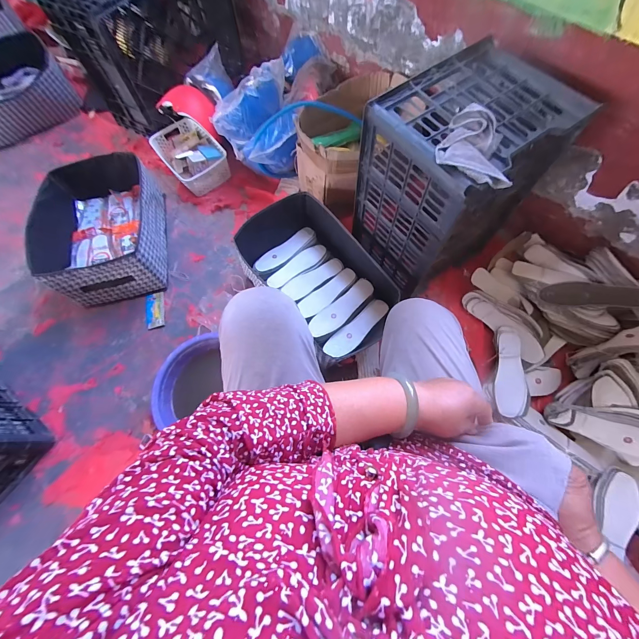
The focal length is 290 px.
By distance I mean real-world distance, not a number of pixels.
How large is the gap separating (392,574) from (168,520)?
0.141 metres

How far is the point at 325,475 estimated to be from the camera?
21.2 cm

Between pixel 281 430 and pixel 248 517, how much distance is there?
90 mm

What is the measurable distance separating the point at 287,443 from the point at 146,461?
0.376 feet

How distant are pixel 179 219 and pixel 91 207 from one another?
0.957 ft

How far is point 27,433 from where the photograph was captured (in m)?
0.773

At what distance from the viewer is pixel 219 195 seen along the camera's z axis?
3.609 ft

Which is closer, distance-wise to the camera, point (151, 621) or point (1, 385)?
point (151, 621)

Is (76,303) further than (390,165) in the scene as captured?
Yes

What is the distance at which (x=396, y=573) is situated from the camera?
0.484 ft

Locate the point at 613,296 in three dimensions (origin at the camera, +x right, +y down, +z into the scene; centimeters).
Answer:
(76.0, -6.0, 75.7)

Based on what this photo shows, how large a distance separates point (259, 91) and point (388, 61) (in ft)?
1.376

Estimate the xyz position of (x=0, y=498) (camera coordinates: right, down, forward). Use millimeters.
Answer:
(-860, 482, 788)

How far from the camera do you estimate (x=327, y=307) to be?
0.849 metres

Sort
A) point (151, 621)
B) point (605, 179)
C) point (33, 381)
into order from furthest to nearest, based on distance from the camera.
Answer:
1. point (33, 381)
2. point (605, 179)
3. point (151, 621)

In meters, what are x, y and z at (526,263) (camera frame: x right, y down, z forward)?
(0.639, -0.174, 0.903)

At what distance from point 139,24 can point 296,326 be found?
4.827 feet

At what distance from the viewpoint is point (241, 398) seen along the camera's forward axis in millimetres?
289

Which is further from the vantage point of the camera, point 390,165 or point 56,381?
point 56,381

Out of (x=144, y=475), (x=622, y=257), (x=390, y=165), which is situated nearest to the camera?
(x=144, y=475)

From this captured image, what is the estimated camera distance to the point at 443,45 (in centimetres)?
77.2

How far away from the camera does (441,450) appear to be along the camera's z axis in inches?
13.51

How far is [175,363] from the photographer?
782 millimetres
